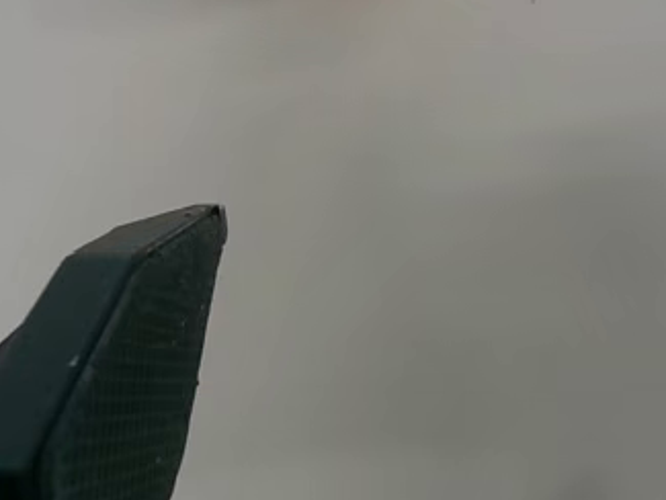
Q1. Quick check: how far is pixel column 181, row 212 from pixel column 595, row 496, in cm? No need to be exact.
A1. 6 cm or so.

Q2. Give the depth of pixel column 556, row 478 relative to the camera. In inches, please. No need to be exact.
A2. I'd estimate 4 in.

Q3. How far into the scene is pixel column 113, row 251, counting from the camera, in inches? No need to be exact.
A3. 3 in, roughly.

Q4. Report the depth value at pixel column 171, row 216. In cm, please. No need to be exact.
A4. The camera is 10 cm from pixel column 171, row 216.

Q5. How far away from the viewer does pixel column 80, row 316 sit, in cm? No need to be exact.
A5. Roughly 7 cm.

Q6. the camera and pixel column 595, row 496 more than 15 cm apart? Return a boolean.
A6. false

